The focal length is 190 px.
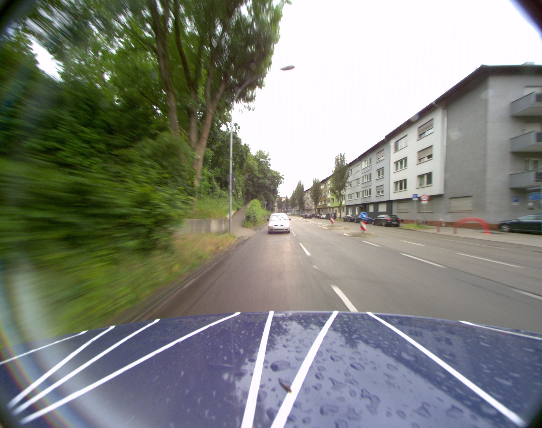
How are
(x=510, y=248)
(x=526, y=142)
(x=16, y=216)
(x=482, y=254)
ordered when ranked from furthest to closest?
1. (x=526, y=142)
2. (x=510, y=248)
3. (x=482, y=254)
4. (x=16, y=216)

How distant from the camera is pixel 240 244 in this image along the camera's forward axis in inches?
388

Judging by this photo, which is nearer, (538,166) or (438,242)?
(438,242)

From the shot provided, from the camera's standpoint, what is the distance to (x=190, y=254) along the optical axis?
19.0 feet

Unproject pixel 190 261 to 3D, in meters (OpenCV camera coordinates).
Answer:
(-2.30, 1.28, 5.39)

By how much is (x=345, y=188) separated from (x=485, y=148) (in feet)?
85.3

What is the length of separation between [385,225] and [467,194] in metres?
7.54

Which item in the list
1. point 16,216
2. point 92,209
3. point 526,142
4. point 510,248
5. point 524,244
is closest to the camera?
point 16,216

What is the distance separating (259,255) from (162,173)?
5253 mm

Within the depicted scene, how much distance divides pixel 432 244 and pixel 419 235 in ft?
13.7

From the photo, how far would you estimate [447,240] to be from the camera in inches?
412

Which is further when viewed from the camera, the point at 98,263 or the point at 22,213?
the point at 98,263

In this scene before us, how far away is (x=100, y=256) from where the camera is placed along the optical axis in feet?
10.2

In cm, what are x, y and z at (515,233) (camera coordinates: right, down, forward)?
(1787, 126, 1394)

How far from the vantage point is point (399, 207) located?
27.7 metres

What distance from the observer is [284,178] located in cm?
4180

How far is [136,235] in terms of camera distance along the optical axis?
14.0 feet

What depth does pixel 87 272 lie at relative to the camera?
3372 mm

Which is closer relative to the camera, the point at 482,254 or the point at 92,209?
the point at 92,209

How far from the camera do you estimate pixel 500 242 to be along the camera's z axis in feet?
34.2

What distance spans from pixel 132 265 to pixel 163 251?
0.87 meters

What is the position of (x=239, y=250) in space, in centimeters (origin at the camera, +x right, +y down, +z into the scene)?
(-151, 157, 877)

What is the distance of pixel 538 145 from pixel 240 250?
23.0 metres
